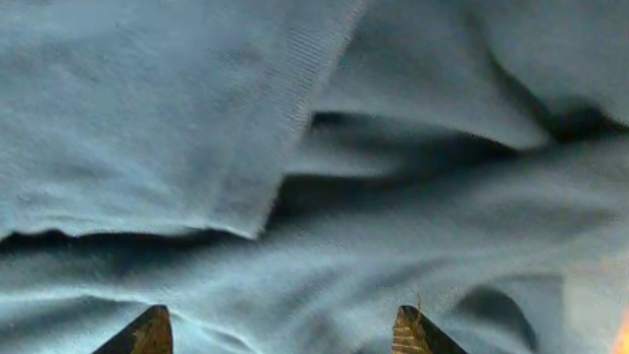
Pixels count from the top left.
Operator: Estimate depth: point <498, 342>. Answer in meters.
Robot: 0.218 meters or so.
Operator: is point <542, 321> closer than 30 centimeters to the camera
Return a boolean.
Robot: True
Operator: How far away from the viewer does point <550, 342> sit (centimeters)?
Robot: That's 22.5 centimeters.
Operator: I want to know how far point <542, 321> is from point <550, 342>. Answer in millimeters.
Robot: I get 16 millimeters.
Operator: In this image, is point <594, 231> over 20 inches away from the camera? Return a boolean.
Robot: False
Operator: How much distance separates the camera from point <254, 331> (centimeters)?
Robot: Roughly 19.4 centimeters.
